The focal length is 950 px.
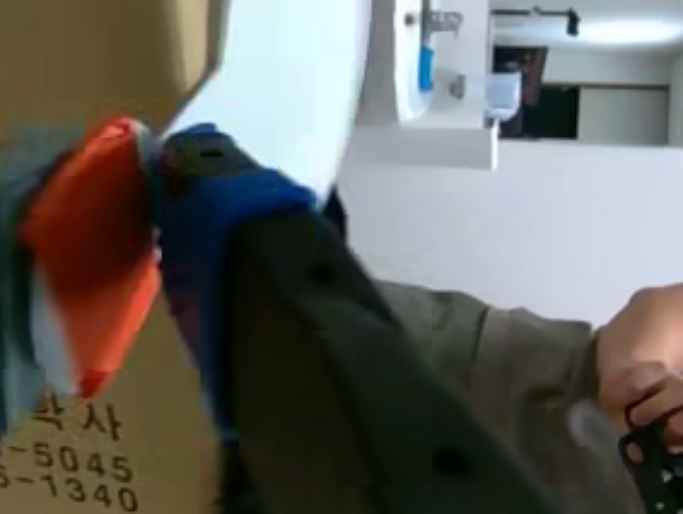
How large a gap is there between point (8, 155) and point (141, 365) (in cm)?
5.9

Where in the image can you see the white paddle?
[298, 20]

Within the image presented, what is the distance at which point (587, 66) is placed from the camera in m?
2.881

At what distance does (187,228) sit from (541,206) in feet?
7.973

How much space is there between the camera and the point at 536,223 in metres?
2.474

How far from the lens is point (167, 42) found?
0.115 meters

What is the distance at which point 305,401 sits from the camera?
3.07 inches

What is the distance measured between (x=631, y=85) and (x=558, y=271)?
73.3 centimetres

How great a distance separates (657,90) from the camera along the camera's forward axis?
287.8 cm

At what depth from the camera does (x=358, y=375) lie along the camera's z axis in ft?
0.238

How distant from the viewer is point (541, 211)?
8.099 feet

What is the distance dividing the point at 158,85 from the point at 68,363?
39mm

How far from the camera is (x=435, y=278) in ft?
8.284

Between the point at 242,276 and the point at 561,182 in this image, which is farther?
the point at 561,182

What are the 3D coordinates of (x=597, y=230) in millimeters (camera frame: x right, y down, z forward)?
(627, -73, 2456)

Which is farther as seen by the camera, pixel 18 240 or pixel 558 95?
pixel 558 95

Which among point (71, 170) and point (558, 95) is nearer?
point (71, 170)

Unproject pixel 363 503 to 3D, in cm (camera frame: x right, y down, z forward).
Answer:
(0.1, 1.6, 6.5)
